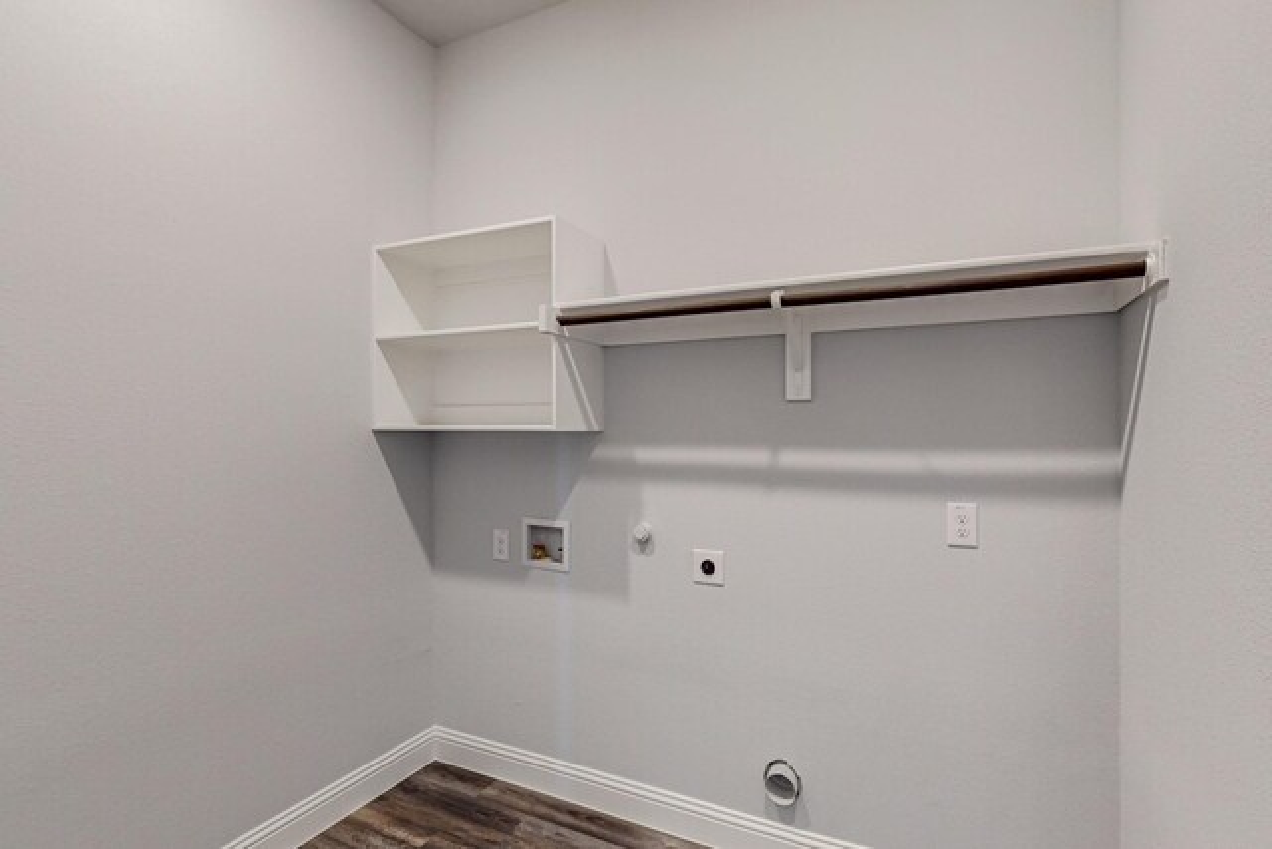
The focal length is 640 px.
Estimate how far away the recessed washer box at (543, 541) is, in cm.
232.0
